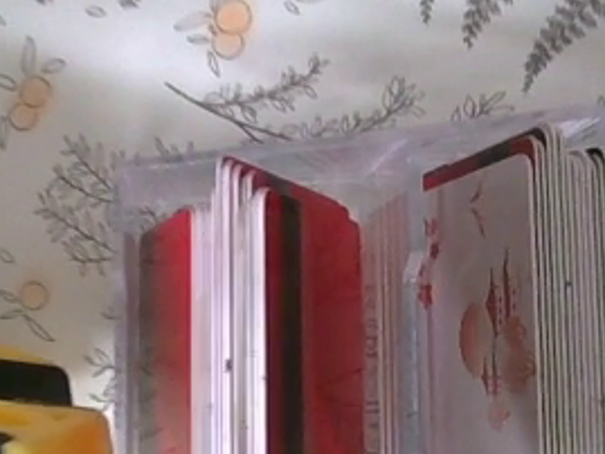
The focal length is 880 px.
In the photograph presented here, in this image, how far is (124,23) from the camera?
0.802 ft

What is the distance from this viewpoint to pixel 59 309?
0.782 ft

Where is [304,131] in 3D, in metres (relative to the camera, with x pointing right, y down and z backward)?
(0.000, -0.025, -0.229)

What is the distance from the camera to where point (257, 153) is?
231 mm

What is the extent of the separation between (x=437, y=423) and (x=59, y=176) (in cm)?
13.3

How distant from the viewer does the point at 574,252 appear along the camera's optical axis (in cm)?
13.5

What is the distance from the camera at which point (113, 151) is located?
240 millimetres

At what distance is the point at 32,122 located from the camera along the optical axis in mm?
247

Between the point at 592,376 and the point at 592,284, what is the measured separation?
0.01 metres

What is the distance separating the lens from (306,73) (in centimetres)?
23.1

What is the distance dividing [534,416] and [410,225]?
0.06 meters

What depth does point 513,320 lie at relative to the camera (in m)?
0.14

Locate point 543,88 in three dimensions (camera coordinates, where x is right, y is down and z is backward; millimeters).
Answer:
(57, -33, -218)

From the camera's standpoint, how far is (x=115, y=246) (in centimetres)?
23.7

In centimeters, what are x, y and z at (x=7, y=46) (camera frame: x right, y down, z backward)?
(-8.6, -5.3, -25.2)
